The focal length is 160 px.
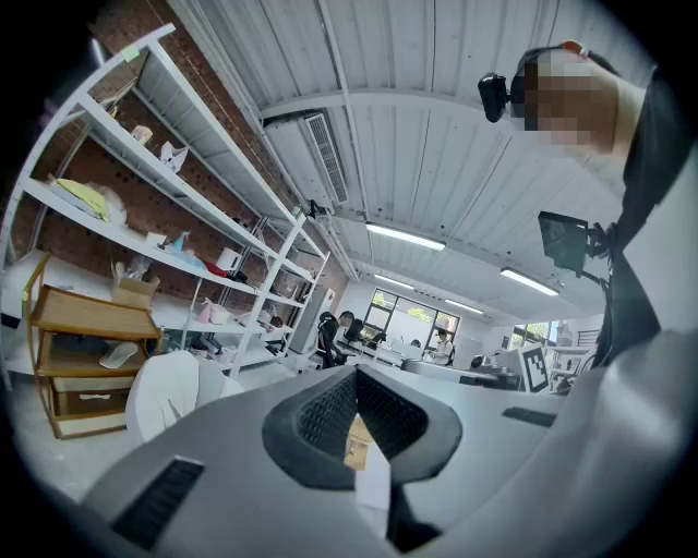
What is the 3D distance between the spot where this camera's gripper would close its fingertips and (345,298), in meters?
6.013

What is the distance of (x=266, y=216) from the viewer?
1888 millimetres

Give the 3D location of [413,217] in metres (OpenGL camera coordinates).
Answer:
(0.952, 1.002, -2.409)

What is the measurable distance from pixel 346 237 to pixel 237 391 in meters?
3.705

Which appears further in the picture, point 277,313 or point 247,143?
point 277,313

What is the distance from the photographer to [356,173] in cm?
202.5

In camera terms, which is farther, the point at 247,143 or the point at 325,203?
the point at 325,203

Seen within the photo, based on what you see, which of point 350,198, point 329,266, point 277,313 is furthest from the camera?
point 329,266

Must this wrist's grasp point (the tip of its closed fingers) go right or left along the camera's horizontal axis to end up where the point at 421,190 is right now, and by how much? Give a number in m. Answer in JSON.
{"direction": "right", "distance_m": 0.861}

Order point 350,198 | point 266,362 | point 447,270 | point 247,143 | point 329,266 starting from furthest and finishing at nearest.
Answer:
point 329,266, point 447,270, point 350,198, point 266,362, point 247,143

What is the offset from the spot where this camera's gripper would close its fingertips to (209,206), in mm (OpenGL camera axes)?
(-955, 548, -722)

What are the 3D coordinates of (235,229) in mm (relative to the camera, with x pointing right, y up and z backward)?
(-910, 399, -1082)

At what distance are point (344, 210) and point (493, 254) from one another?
2.698 m

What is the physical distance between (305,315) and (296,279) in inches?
32.50

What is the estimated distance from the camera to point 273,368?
2.077 metres

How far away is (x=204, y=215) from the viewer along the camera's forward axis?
1.125 m

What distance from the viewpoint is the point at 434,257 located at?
3188 millimetres

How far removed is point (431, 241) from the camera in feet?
6.989

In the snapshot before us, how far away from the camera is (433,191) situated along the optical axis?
1782 mm

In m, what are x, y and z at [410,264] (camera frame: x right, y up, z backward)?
(1.430, 0.418, -3.971)

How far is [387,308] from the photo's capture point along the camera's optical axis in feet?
18.675

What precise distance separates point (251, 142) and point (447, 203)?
2484 millimetres

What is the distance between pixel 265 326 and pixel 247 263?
0.879 metres

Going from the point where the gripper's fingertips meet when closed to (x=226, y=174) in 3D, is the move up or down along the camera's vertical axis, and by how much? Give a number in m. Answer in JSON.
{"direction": "up", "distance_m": 1.062}

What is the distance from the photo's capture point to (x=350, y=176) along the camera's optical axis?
6.883 feet

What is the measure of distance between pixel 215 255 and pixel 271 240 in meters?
0.860
